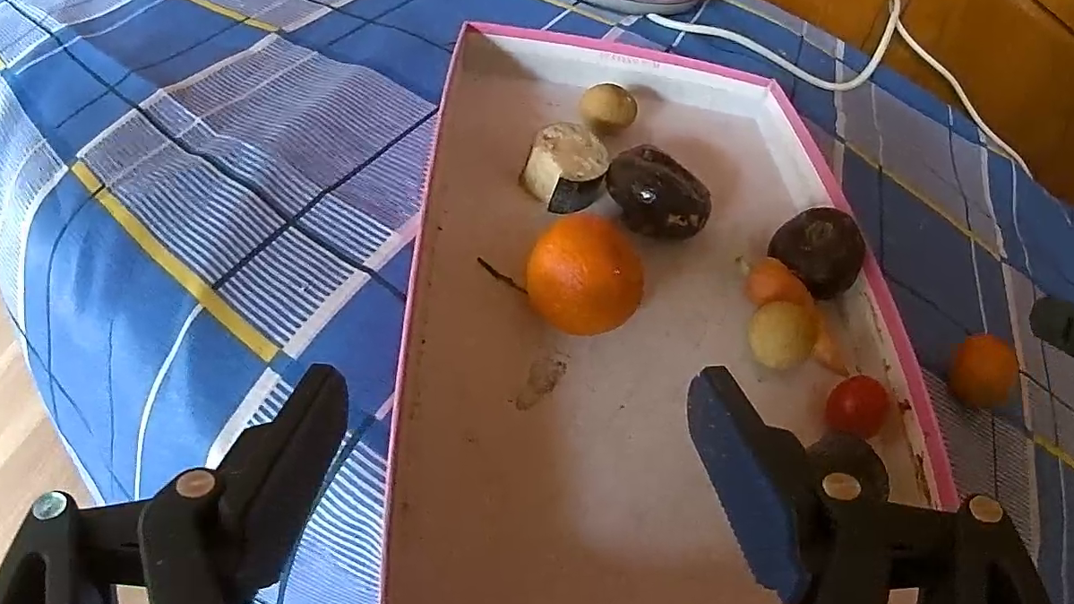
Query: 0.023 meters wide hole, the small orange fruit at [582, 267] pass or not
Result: no
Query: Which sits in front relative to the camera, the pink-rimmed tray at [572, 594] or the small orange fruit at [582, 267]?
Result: Pretty sure it's the pink-rimmed tray.
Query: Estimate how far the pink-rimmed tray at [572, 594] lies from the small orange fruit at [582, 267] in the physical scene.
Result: Somewhere around 9.9 centimeters.
